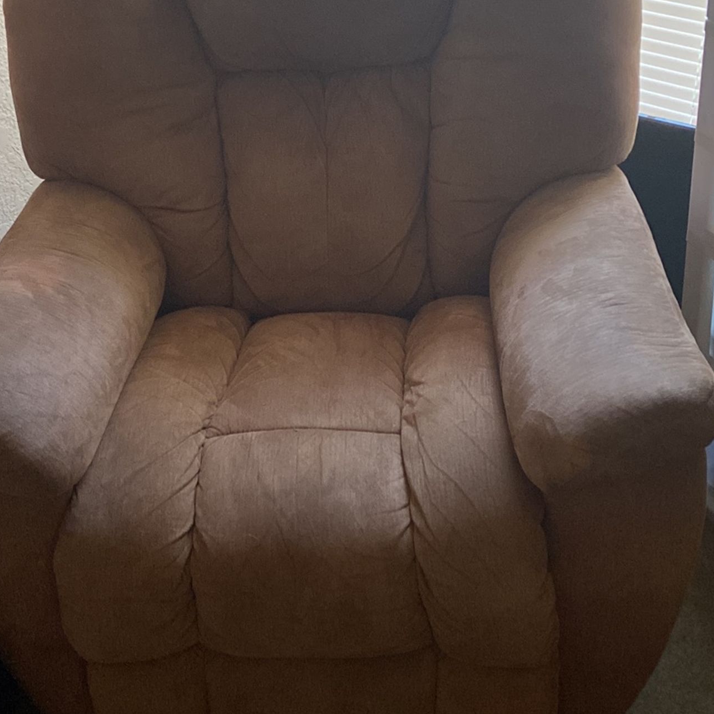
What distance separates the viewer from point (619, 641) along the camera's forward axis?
140cm

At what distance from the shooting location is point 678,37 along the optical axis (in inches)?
83.7

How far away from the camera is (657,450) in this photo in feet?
4.01

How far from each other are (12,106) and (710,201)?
1272 millimetres

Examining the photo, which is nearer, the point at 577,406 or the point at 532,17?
the point at 577,406

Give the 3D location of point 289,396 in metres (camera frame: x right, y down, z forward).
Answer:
(-0.09, 0.05, 1.52)

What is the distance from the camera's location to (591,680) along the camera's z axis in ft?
4.74

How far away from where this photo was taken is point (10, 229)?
163 centimetres

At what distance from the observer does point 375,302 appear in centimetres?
179

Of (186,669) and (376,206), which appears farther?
(376,206)

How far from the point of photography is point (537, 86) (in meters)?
1.60

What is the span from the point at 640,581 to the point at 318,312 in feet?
2.27

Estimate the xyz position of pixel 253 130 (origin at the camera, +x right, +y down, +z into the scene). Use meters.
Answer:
(-0.16, -0.36, 1.72)

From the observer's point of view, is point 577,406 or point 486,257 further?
point 486,257

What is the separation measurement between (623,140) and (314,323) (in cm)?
55

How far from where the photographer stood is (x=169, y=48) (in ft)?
5.43

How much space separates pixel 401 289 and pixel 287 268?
19 cm

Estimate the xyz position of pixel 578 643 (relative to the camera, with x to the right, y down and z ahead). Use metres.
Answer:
(0.28, 0.36, 1.40)

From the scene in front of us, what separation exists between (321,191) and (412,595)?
0.69 meters

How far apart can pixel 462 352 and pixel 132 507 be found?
51cm

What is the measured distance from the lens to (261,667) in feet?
4.65
